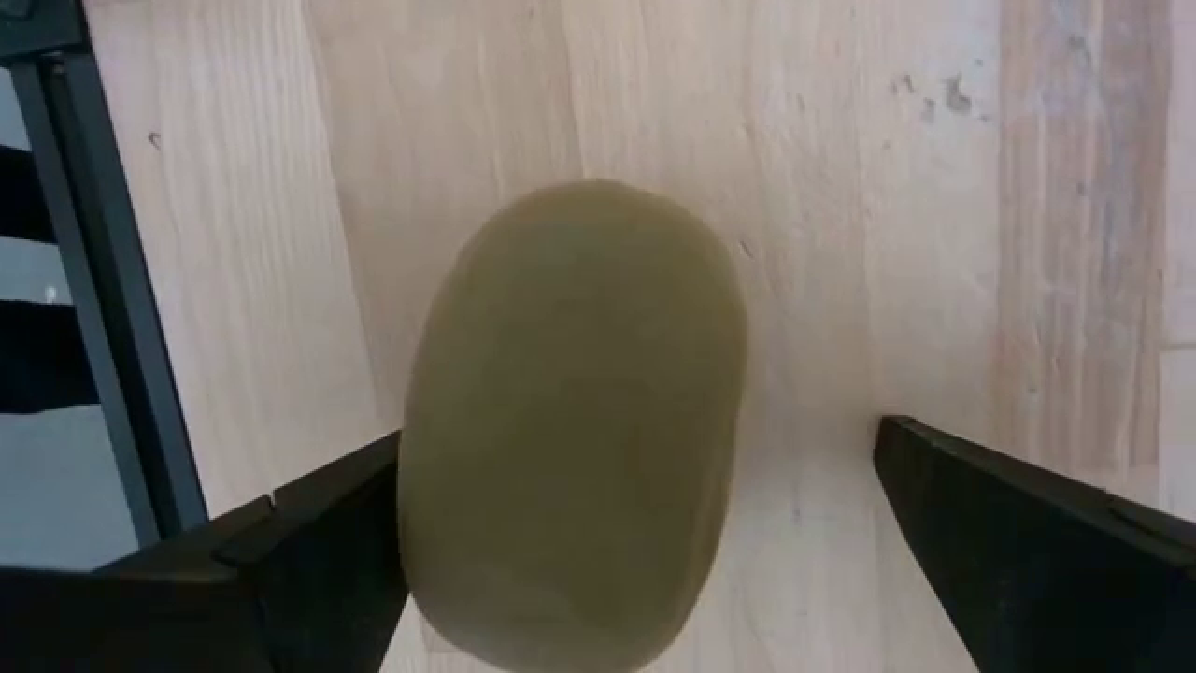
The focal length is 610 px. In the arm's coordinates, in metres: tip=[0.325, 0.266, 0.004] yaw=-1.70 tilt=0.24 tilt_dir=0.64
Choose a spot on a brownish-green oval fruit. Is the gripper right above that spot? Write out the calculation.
Brownish-green oval fruit: at (569, 421)
Going straight down, the gripper lands at: (658, 444)
Gap right in the image ≈ -0.010 m
Gap up in the image ≈ 0.014 m
Image right, in the arm's axes = (cos(yaw), sin(yaw)) = (cos(-1.70), sin(-1.70)) = (-0.129, -0.992)
Image up, in the arm's axes = (-sin(yaw), cos(yaw)) = (0.992, -0.129)
Move = gap right * image right + gap up * image up = -0.010 * (-0.129, -0.992) + 0.014 * (0.992, -0.129) = (0.015, 0.008) m
Goal = tip + move = (0.325, 0.266) + (0.015, 0.008) = (0.340, 0.274) m
Distance to move = sqrt(0.015^2 + 0.008^2) = 0.017 m
Lined up (within 0.02 m)? 0.017 < 0.02, so yes
